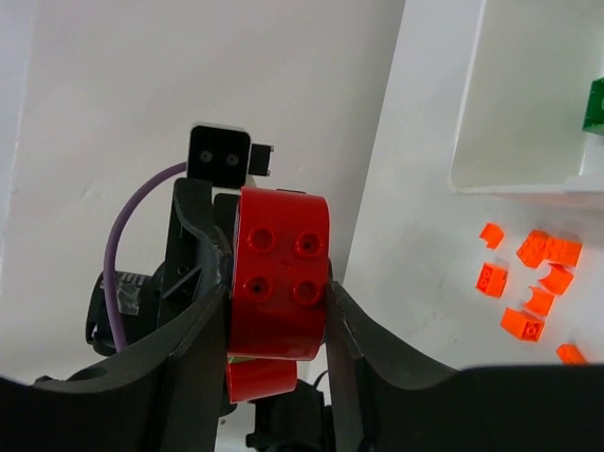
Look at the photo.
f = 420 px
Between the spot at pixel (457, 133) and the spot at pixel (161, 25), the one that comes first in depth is the spot at pixel (457, 133).
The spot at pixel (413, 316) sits 18.4in from the camera.
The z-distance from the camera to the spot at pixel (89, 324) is 11.4in.
